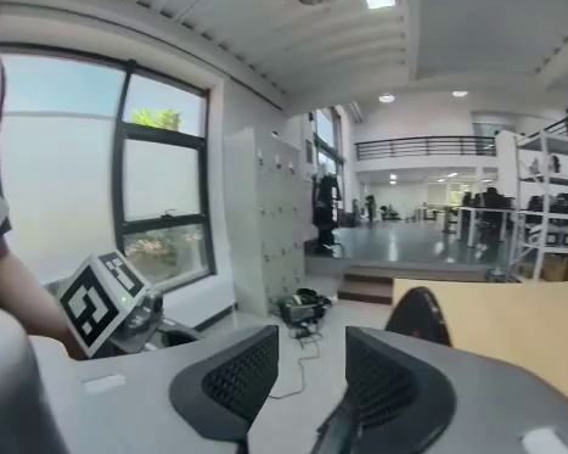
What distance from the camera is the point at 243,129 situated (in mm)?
2095

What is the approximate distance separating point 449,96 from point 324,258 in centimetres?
552.7

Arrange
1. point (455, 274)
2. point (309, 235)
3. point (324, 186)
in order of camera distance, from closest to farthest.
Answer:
point (455, 274) < point (324, 186) < point (309, 235)

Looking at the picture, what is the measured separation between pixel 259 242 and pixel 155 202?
106.4 centimetres

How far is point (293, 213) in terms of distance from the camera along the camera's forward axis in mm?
2199

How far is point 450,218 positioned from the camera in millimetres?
3682

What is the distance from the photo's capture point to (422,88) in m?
1.663

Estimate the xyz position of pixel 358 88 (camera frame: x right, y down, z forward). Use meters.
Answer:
(0.947, -1.924, 2.074)

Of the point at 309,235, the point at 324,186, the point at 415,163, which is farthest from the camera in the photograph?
the point at 415,163

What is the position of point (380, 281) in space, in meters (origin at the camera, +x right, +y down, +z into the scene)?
(1.157, 0.666, 1.987)

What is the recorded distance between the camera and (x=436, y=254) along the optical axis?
2.193m

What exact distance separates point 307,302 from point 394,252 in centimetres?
184.3

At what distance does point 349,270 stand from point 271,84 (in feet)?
9.383

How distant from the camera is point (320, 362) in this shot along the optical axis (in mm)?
1118

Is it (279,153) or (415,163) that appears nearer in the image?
(279,153)

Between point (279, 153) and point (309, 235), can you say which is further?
point (309, 235)

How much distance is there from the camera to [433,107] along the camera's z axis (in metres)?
3.520

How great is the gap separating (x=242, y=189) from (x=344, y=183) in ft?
13.882

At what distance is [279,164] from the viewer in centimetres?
194.8

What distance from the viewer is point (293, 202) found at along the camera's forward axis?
7.217 feet

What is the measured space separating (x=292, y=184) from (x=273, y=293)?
1.259m

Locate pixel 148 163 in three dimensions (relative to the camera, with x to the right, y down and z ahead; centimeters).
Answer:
(-125.7, -58.6, 151.7)
